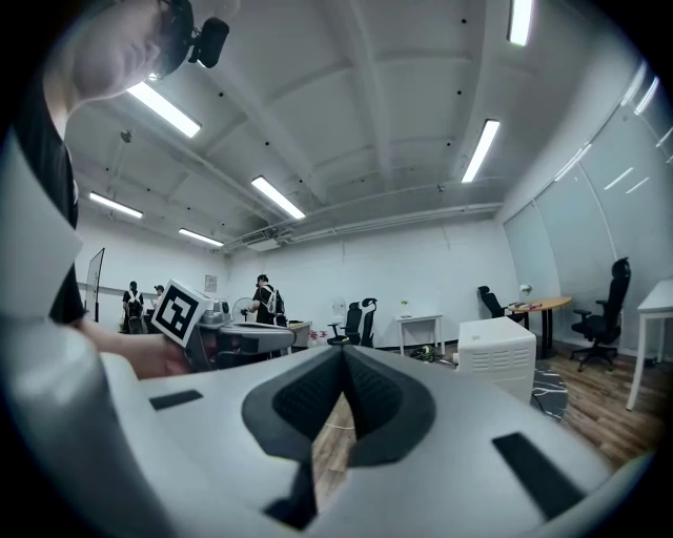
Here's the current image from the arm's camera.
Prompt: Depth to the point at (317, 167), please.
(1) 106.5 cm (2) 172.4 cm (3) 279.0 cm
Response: (3) 279.0 cm

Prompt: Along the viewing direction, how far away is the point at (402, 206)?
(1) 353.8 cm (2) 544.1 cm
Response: (1) 353.8 cm

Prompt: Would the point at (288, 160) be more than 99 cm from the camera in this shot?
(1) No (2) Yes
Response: (2) Yes

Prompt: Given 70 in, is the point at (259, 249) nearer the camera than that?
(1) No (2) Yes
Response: (1) No

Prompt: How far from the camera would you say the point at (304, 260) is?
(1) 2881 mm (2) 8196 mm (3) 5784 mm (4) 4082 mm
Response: (4) 4082 mm

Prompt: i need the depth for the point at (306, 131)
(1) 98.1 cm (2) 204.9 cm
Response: (2) 204.9 cm

